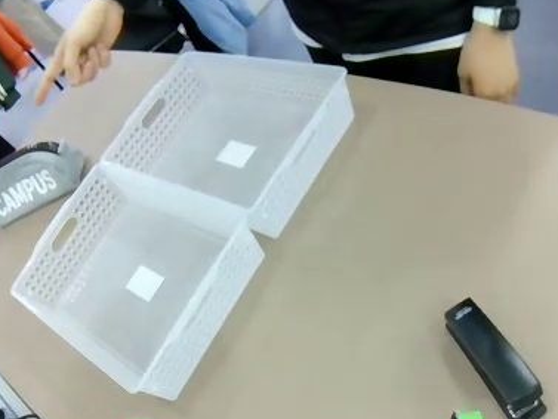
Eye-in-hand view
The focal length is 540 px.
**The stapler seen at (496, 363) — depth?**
about 38.5 centimetres

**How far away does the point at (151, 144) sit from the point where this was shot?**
about 76.8 centimetres

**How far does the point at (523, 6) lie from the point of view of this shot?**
about 196.8 centimetres

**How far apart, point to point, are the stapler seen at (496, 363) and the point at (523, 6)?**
about 203.6 centimetres

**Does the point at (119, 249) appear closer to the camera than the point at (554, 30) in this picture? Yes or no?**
yes

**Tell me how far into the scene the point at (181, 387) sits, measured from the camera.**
about 54.4 centimetres

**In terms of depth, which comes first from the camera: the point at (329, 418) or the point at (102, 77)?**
the point at (329, 418)

